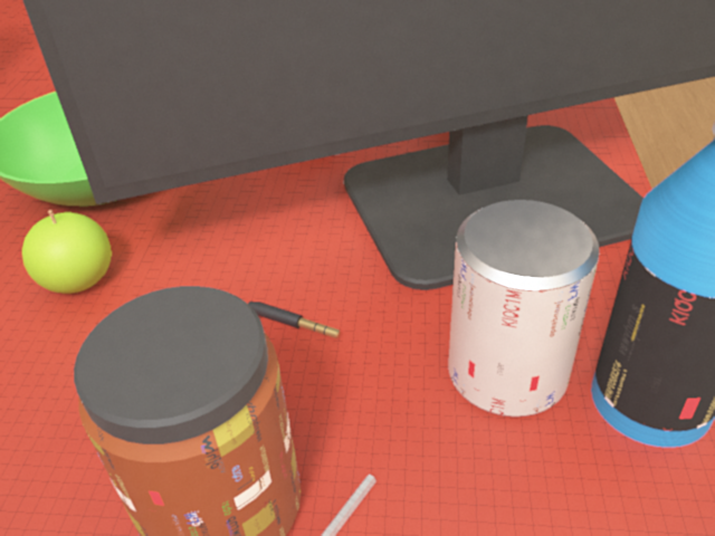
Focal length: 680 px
camera-to-jar at (190, 415) distance (metres) ... 0.26
distance from camera to the point at (398, 247) (metres) ... 0.52
estimated depth of the plug at (292, 318) (metres) ... 0.46
the monitor at (368, 89) depth (from camera) (metres) ... 0.47
3D distance between the monitor at (368, 89) and the jar at (190, 415) (metres) ... 0.28
